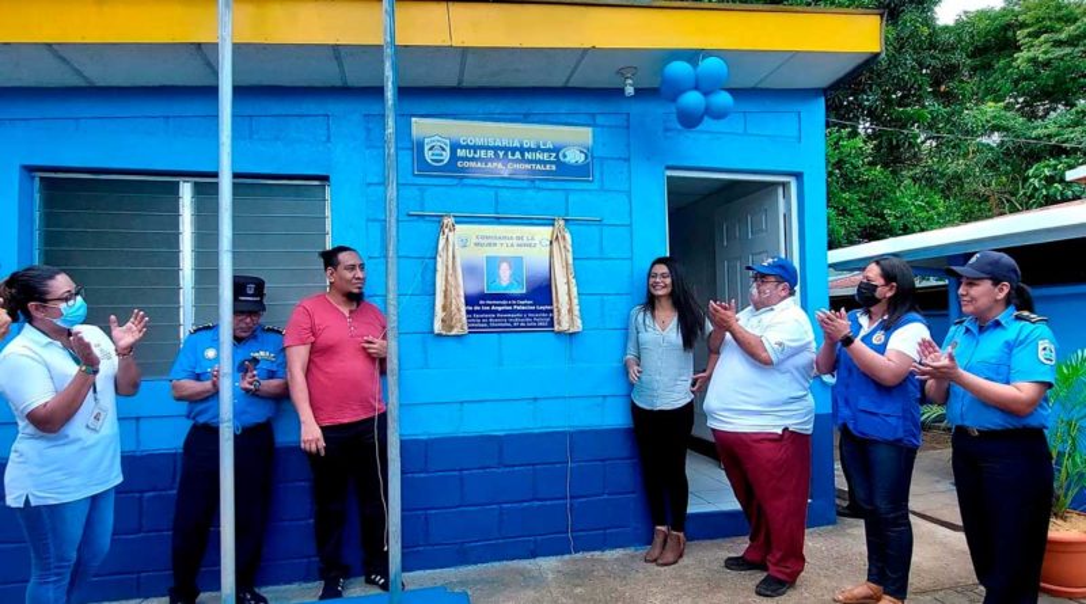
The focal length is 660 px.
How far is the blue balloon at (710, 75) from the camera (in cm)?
359.6
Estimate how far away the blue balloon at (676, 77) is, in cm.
362.1
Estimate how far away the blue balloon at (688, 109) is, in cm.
362.3
